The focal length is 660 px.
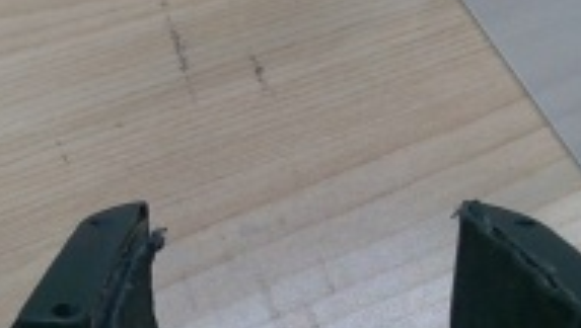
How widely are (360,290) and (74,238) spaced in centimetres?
9.9

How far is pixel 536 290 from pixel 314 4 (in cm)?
15.0

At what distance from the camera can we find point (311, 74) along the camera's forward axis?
0.203 meters

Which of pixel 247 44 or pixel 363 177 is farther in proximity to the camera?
pixel 247 44

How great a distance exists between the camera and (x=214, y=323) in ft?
0.555

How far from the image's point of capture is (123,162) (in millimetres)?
192

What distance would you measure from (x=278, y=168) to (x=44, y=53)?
0.088m

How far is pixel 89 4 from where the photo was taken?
0.722ft

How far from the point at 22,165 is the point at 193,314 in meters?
0.071

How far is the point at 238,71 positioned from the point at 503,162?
8.1 cm

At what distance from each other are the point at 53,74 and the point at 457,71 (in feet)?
0.409

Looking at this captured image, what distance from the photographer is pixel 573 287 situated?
7.9 cm

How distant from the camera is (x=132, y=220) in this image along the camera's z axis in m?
0.094

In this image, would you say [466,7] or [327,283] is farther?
[466,7]

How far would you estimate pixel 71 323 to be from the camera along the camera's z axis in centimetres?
6.7

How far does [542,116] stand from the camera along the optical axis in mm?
193

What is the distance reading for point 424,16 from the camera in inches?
8.29

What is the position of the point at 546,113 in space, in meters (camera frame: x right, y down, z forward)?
(0.070, -0.014, 0.191)

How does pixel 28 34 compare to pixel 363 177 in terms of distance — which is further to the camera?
pixel 28 34

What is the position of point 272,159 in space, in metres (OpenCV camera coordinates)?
(-0.006, -0.001, 0.190)

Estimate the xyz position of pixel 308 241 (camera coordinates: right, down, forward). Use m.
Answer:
(0.005, 0.021, 0.178)
